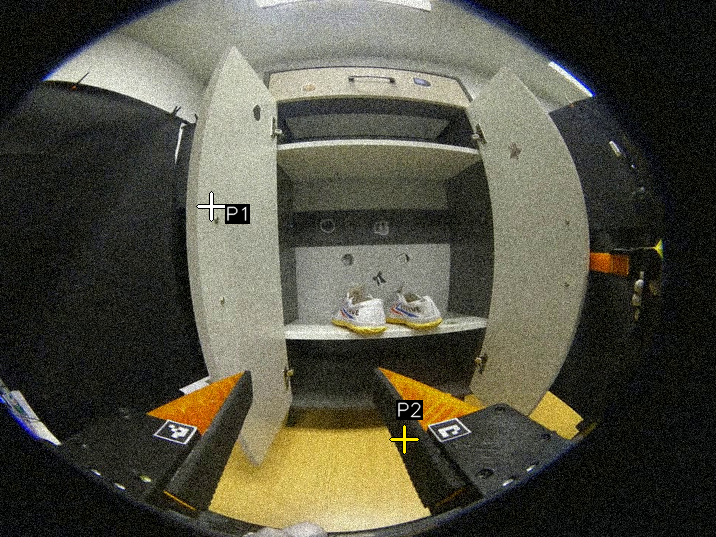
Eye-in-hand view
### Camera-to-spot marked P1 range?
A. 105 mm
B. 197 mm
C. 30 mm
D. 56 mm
B

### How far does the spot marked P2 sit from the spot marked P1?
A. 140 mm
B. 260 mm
B

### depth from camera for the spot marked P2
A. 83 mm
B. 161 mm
A

